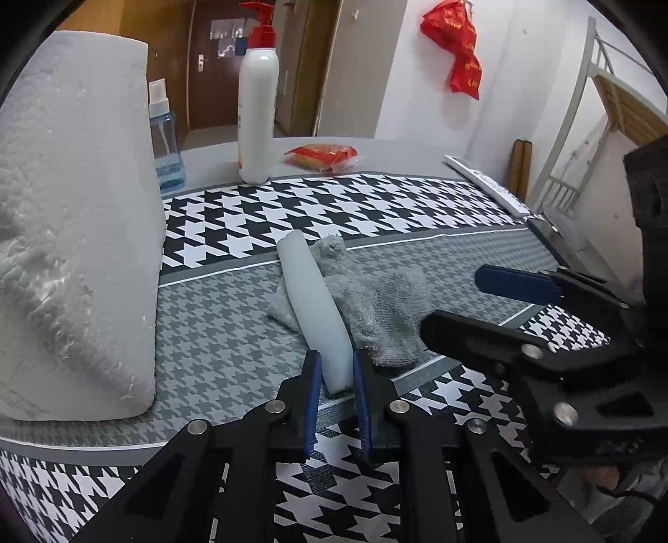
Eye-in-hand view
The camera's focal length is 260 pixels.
Give the depth of pixel [146, 343] relative to the camera. Reply in plain English. -> Close to 105 mm.
I want the one farther from the camera, pixel [134, 263] or pixel [380, 398]. Reply in plain English. -> That would be pixel [134, 263].
depth from camera for pixel [377, 407]
Reply in plain English. -> About 79 mm.
Measure pixel [507, 405] to pixel [134, 263], straight line. Reply in plain English. -> I get 237 mm.
Estimate the distance from the camera to pixel [337, 239]. Reply in plain English. -> Its depth is about 178 mm.
